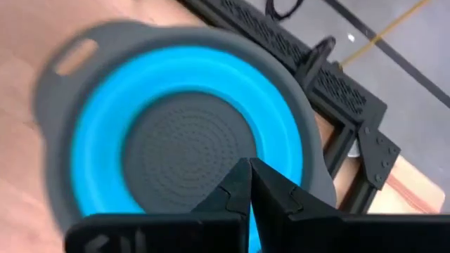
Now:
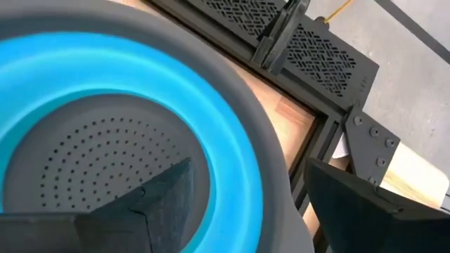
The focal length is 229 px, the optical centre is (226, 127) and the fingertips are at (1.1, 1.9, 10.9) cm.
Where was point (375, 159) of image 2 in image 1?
[380, 160]
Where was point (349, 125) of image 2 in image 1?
[360, 133]
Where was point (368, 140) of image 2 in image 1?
[376, 147]
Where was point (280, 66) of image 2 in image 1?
[311, 87]
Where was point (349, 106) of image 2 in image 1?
[361, 119]
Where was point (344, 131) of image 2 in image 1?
[357, 137]
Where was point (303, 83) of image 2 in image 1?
[327, 100]
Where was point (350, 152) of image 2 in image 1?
[361, 153]
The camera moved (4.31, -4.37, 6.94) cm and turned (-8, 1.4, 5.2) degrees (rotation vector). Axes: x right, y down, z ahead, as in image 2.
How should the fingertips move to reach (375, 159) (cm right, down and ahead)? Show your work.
In image 1: (380, 160)
Lens distortion: small
Without the rotation = (380, 160) rotated by (8, -1.4, -5.2) degrees = (372, 114)
Shift in y = 114 - 159 = -45 px
Pixels from centre = 114 - 127 = -13 px
Depth = (focal length · move down - pixels from centre · move ahead) / shift = (229 · (-4.37) - (-13) · 6.94) / (-45) = (-1000.73 - (-90.22)) / (-45) = -910.51 / (-45) = 20.2 cm
Right of the camera ≈ 13.3 cm
Down from the camera ≈ 2.8 cm
Offset = (right, down, depth) - fingertips = (13.3, 2.8, 20.2) - (1.1, 1.9, 10.9) = (12.2, 0.9, 9.3) cm
Is that point where the fingertips would close? no
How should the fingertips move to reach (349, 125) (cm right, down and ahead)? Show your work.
In image 1: (360, 133)
Lens distortion: small
Without the rotation = (360, 133) rotated by (8, -1.4, -5.2) degrees = (352, 89)
Shift in y = 89 - 125 = -36 px
Pixels from centre = 89 - 127 = -38 px
Depth = (focal length · move down - pixels from centre · move ahead) / shift = (229 · (-4.37) - (-38) · 6.94) / (-36) = (-1000.73 - (-263.72)) / (-36) = -737.01 / (-36) = 20.5 cm
Right of the camera = (x - centre x) · depth / focal length = (349 - 226) · 20.5 / 229 = 11.0 cm
Down from the camera = (y - centre y) · depth / focal length = (125 - 127) · 20.5 / 229 = -0.2 cm
Offset = (right, down, depth) - fingertips = (11.0, -0.2, 20.5) - (1.1, 1.9, 10.9) = (9.9, -2.1, 9.6) cm
Is that point where the fingertips would close? no
